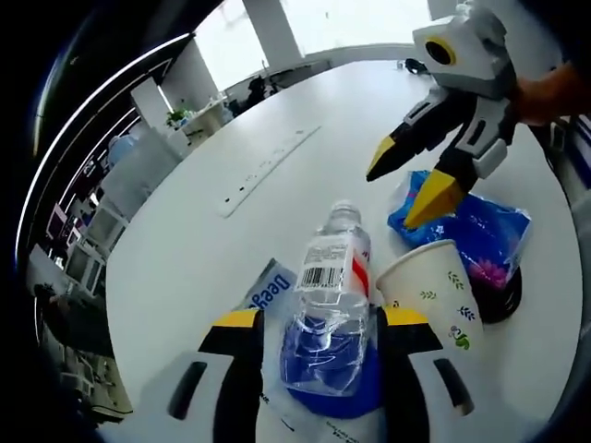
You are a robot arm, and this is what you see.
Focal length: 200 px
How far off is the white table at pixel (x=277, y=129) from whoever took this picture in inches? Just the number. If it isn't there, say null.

18.6

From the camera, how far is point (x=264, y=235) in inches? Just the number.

9.7

